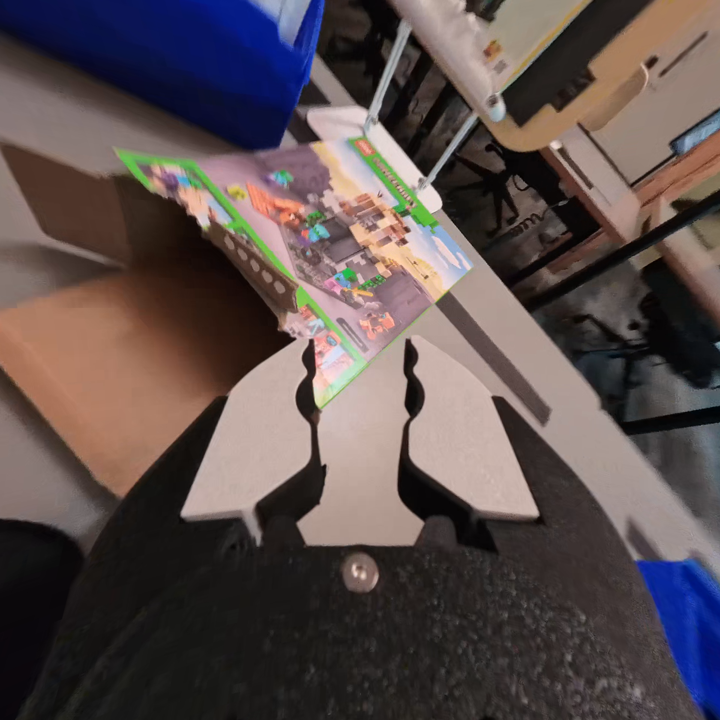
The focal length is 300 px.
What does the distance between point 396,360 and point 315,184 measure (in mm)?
197

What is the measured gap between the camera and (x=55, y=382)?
204 millimetres

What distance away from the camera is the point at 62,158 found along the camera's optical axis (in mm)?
261

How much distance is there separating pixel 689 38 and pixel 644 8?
22.306 feet

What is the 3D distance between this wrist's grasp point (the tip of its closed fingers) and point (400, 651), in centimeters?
11.4

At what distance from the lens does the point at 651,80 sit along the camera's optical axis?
14.293ft

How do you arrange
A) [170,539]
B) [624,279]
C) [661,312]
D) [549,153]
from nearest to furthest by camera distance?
[170,539], [549,153], [661,312], [624,279]

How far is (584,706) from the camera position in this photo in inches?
1.47

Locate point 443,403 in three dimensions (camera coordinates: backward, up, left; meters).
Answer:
(-0.090, -0.013, -0.025)

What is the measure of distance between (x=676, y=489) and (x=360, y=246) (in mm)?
2896

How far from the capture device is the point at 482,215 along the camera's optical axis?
213.9 centimetres

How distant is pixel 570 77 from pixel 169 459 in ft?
1.612

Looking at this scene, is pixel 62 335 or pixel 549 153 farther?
pixel 549 153

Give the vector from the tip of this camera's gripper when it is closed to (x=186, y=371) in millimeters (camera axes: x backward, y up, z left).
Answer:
(-100, -18, 140)

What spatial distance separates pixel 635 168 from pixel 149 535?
7.104m

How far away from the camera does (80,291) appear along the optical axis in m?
0.231

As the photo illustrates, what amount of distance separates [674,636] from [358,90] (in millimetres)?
2730

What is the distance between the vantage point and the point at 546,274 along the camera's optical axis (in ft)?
7.699

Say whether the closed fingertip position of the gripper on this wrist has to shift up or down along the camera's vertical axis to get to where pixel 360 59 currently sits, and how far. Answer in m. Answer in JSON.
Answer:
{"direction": "up", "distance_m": 1.908}

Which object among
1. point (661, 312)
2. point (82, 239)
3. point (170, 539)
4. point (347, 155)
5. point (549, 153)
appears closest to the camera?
point (170, 539)

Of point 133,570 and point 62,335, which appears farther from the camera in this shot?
point 62,335

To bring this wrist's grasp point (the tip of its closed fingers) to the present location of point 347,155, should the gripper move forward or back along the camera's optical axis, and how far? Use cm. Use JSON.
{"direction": "forward", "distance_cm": 16.2}

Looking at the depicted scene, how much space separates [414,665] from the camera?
40 mm

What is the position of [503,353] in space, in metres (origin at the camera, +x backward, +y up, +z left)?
(-0.461, 0.009, -0.220)

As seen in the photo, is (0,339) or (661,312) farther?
(661,312)

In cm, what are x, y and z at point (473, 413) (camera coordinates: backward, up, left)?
(-8.6, -1.5, -3.2)

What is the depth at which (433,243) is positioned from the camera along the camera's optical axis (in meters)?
0.318
